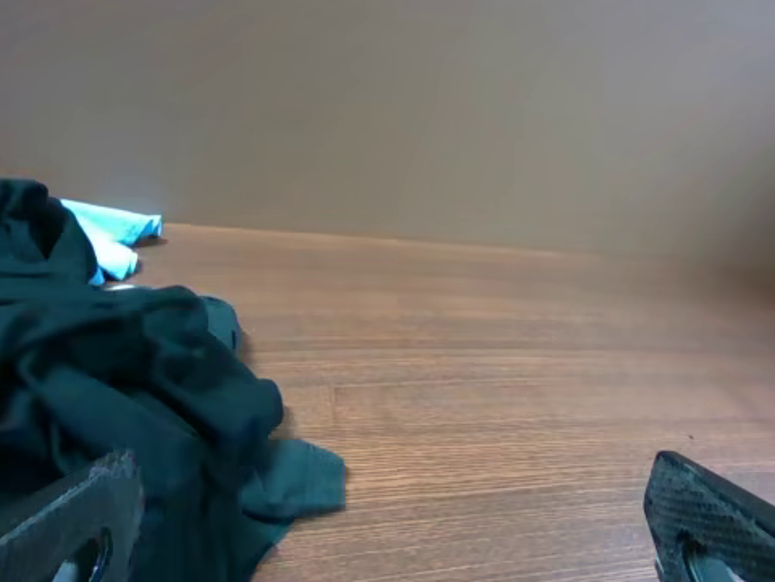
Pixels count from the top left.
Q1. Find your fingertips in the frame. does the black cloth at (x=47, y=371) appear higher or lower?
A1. Higher.

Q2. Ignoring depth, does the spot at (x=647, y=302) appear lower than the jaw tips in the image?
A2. No.

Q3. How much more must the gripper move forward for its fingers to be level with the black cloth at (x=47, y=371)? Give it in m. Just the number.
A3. 0.100

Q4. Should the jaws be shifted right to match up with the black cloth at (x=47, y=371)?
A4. No.

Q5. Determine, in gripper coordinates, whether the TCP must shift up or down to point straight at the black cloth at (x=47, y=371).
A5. down

